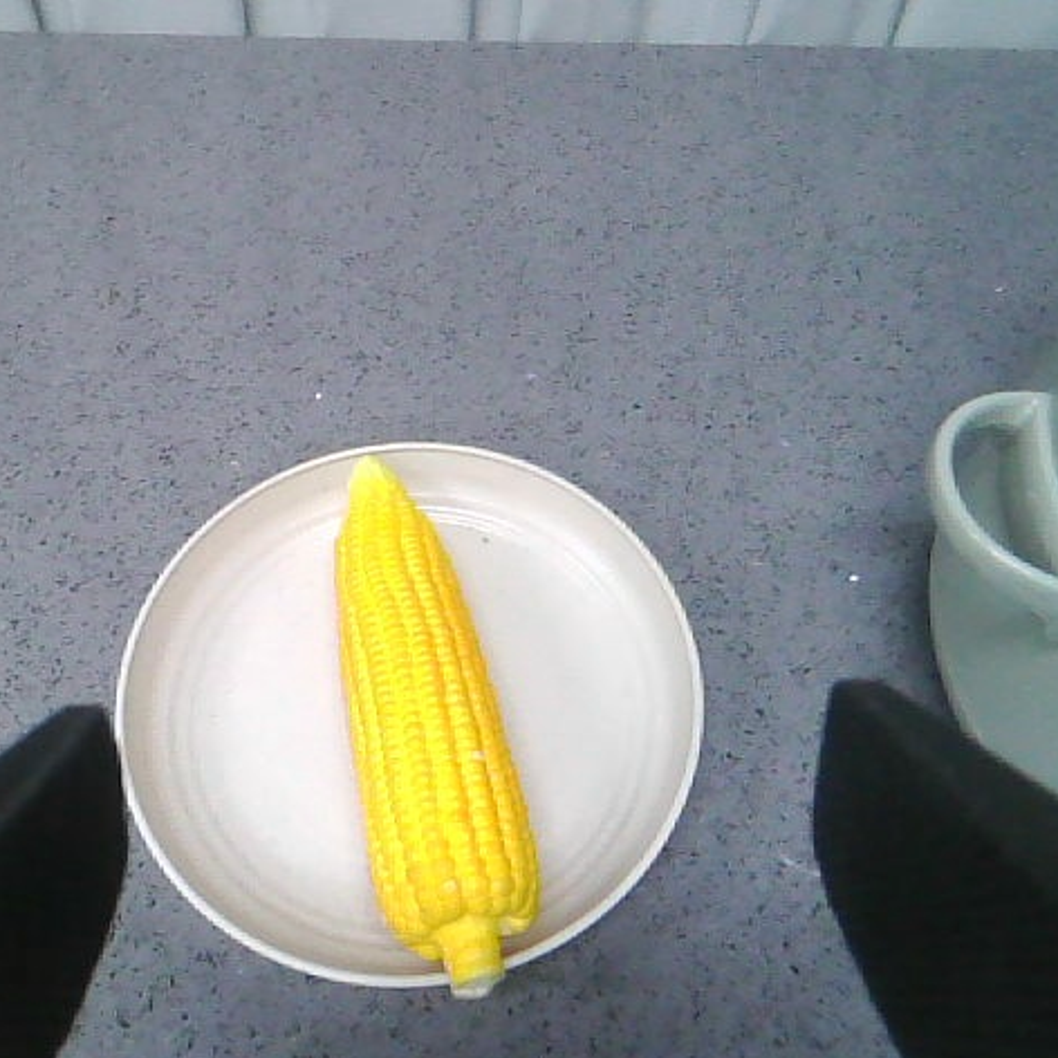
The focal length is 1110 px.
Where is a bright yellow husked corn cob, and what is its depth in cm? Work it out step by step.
Location: (444, 814)
Opposite edges: (352, 743), (496, 709)
Apparent span = √((496 - 352)² + (743 - 709)²) = 148 px
Physical span ≈ 4.6 cm
Distance = focal length · physical span / apparent span = 1110 · 4.6 / 148 = 34.5 cm
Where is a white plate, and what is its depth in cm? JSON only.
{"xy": [240, 792], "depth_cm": 37.7}
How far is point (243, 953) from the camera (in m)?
0.352
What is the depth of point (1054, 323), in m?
0.518
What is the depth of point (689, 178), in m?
0.582
